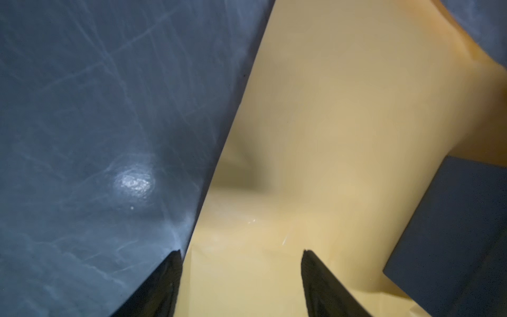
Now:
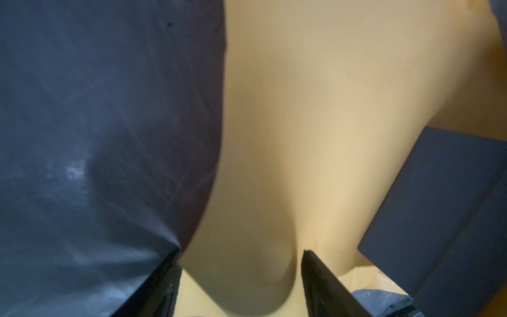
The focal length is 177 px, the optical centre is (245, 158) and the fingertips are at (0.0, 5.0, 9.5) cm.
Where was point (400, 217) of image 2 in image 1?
[423, 239]
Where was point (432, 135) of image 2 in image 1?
[454, 164]
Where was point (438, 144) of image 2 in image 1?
[461, 172]
